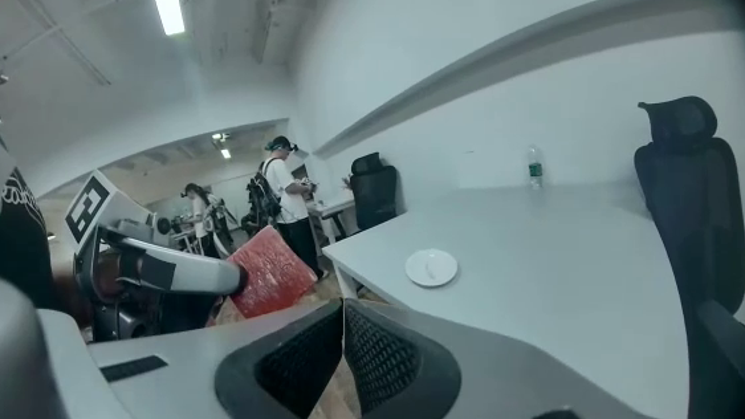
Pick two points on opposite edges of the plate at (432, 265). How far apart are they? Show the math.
True span ≈ 12.9 cm
Edge pixels: (404, 268), (458, 268)
Span in pixels = 458 − 404 = 54 px
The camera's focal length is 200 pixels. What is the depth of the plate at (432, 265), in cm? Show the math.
Distance from the camera = focal length × true span / span in pixels = 200 × 12.9 / 54 = 47.8 cm
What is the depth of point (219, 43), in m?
2.027
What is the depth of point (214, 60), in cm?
226.7
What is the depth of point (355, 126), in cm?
193.8
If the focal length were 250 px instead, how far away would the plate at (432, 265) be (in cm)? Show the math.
Distance from the camera = focal length × true span / span in pixels = 250 × 12.9 / 54 = 59.7 cm
